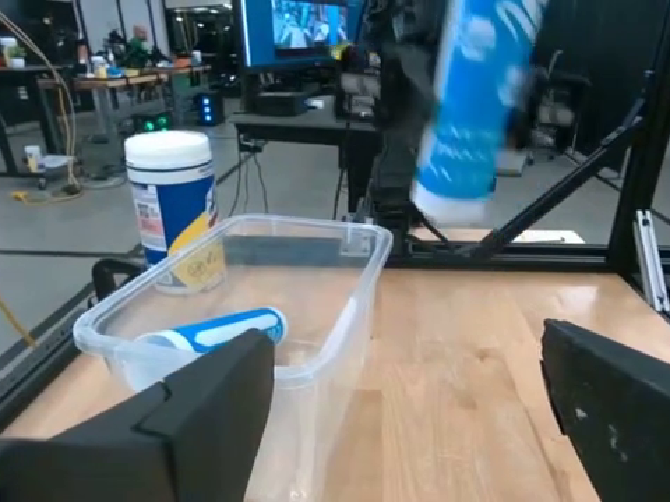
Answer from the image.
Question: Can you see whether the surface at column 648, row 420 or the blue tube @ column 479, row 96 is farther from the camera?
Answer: the blue tube @ column 479, row 96

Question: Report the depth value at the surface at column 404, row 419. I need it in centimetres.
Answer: approximately 42.6 cm

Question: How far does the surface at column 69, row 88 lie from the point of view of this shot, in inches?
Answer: approximately 150.6 in

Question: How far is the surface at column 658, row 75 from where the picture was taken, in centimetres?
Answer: approximately 57.1 cm

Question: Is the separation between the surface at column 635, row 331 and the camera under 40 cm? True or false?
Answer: false

